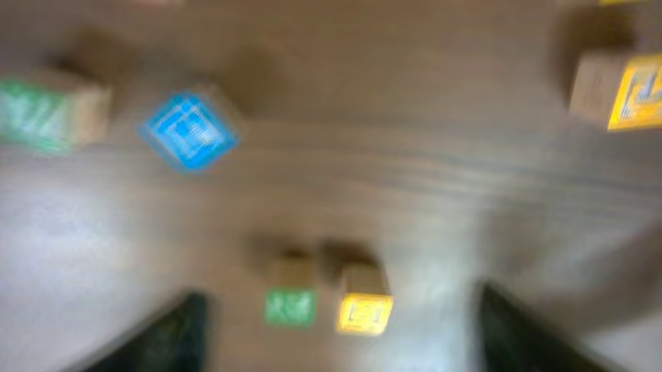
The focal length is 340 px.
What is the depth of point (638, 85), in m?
0.148
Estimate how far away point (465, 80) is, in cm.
17.7
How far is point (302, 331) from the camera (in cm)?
26.4
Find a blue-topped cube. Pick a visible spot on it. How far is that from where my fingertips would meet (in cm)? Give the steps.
Where the fingertips would meet: at (329, 305), depth ≈ 9.5 cm
Blue-topped cube: at (189, 133), depth ≈ 15.7 cm
Ahead = object depth - fingertip depth = 15.7 - 9.5 = 6.2 cm
Right of the fingertips ≈ -6.6 cm
Down from the fingertips ≈ -5.9 cm
Straight-line distance = √(ahead² + right² + down²) = √(6.2² + (-6.6)² + (-5.9)²) = 10.8 cm
